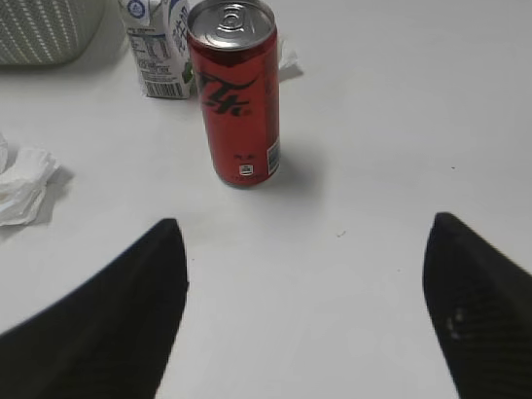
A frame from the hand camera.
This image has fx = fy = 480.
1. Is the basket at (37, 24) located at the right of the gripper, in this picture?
no
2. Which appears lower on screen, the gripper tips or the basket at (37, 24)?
the gripper tips
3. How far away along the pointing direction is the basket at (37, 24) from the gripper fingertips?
about 30.1 centimetres
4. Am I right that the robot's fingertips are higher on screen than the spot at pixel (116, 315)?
yes
